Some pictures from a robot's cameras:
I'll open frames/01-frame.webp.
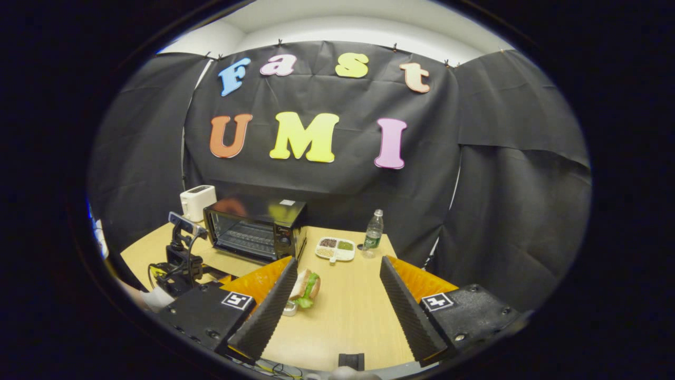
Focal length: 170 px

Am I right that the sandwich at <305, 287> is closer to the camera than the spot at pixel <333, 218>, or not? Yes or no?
Yes.

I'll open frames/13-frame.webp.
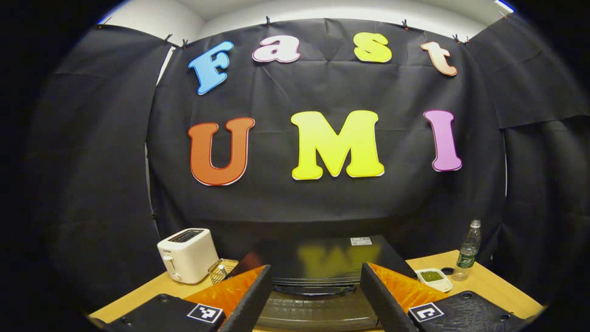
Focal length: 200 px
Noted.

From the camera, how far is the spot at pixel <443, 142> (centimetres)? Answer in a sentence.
The range from the camera to the spot at pixel <443, 142> is 60.4cm.

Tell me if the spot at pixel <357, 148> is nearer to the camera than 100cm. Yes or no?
Yes.

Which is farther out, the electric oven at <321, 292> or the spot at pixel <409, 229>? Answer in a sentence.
Of the electric oven at <321, 292> and the spot at pixel <409, 229>, the one sitting further away is the spot at pixel <409, 229>.

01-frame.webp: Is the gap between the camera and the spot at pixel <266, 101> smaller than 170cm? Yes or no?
Yes.

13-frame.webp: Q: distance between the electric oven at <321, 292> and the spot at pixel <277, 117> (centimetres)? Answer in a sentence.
A string stretched from the electric oven at <321, 292> to the spot at pixel <277, 117> would measure 66.3cm.

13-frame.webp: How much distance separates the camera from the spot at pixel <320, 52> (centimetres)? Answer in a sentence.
Relative to the camera, the spot at pixel <320, 52> sits at a depth of 75.0cm.

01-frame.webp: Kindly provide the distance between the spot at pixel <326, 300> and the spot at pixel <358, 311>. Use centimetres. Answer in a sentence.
The spot at pixel <358, 311> lies at a distance from the spot at pixel <326, 300> of about 9.7cm.

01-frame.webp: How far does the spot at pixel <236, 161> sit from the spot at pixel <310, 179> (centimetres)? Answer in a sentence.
Measured point to point, the spot at pixel <310, 179> and the spot at pixel <236, 161> are 46.6cm apart.

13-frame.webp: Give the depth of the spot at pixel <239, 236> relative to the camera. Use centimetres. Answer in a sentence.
The distance between the lens and the spot at pixel <239, 236> is 67.3cm.

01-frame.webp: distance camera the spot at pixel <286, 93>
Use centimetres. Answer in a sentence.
Relative to the camera, the spot at pixel <286, 93> sits at a depth of 75.1cm.

